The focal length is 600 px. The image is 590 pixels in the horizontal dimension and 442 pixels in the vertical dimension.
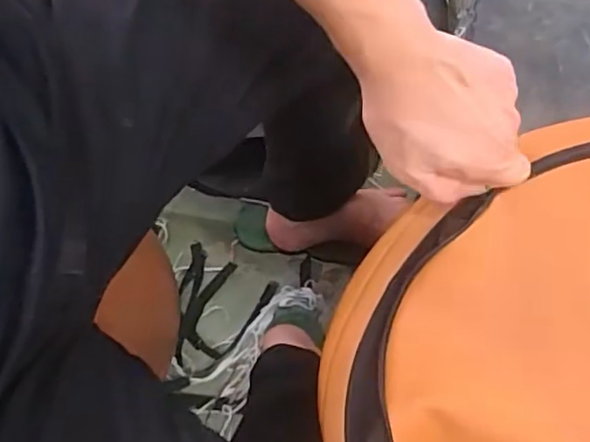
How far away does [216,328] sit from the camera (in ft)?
2.898

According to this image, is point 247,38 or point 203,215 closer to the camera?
point 247,38

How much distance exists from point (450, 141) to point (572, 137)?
0.131 m

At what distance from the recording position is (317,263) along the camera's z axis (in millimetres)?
890

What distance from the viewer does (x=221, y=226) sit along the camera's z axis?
0.919 meters

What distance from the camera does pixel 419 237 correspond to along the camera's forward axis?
1.419 feet

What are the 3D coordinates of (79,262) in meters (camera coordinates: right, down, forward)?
(-0.128, 0.023, 0.386)

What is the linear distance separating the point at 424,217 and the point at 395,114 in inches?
4.32

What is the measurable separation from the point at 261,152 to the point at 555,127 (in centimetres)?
48.1

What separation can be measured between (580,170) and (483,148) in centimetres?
10.8

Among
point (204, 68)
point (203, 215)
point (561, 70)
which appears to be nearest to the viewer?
point (204, 68)

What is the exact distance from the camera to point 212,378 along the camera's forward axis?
0.864 m

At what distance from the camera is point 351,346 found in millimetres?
429

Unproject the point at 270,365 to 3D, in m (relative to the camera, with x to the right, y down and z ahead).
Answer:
(-0.024, 0.160, 0.708)

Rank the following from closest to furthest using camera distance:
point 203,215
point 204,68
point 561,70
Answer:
point 204,68 < point 561,70 < point 203,215

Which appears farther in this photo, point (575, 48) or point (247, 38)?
point (575, 48)

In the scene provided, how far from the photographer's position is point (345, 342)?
0.432 metres

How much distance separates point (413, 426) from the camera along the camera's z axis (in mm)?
389

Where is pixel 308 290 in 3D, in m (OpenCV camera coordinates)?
(0.023, 0.094, 0.868)

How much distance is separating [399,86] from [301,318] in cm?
56.0

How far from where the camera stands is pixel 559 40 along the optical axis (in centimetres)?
62.4

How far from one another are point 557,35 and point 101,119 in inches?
19.03

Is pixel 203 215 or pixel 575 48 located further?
pixel 203 215
